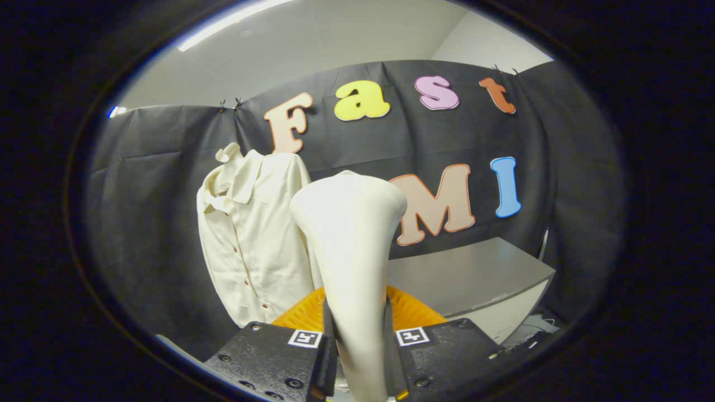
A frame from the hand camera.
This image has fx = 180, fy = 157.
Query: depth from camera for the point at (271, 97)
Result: 72.6cm
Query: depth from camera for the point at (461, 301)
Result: 27.6cm
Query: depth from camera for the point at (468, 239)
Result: 68.1cm
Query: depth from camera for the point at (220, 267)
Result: 36.0cm
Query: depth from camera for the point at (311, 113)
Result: 71.3cm
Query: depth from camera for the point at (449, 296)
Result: 31.0cm
